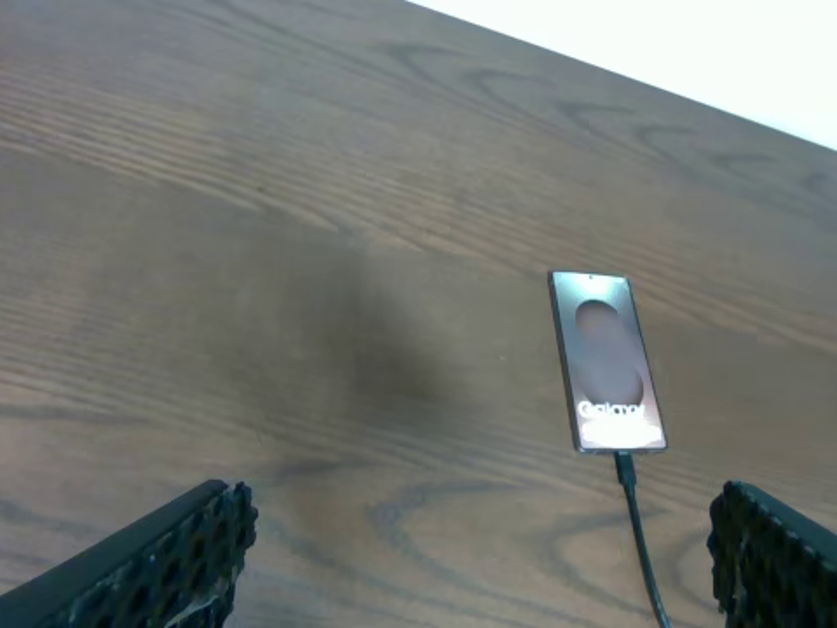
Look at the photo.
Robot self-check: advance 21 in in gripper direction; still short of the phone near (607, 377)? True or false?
false

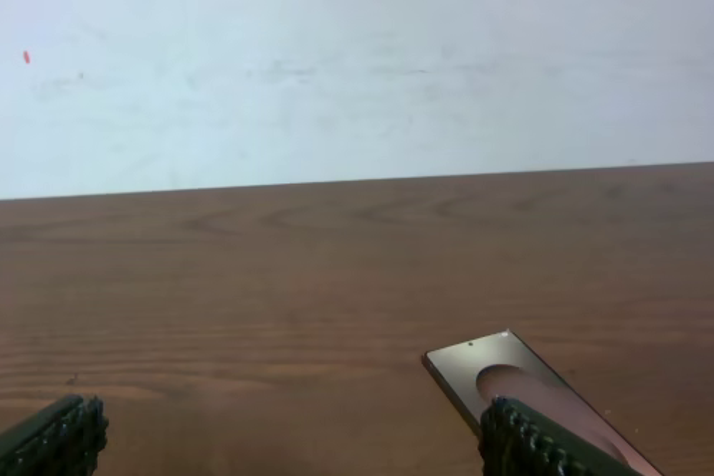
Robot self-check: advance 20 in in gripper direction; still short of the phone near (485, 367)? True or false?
false

